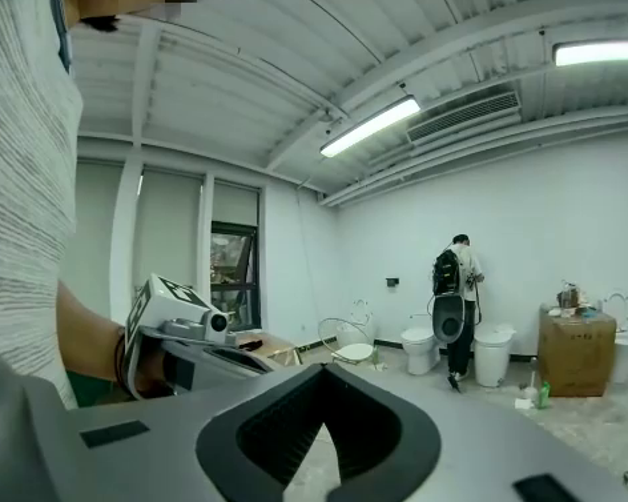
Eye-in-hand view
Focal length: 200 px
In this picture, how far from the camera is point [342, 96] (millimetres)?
about 1638 millimetres

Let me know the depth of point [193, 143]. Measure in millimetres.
about 2104 millimetres

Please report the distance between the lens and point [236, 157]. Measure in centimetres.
about 246 centimetres

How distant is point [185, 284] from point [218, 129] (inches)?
about 74 inches

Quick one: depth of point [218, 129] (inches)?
about 82 inches

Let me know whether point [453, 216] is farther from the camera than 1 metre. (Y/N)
Y

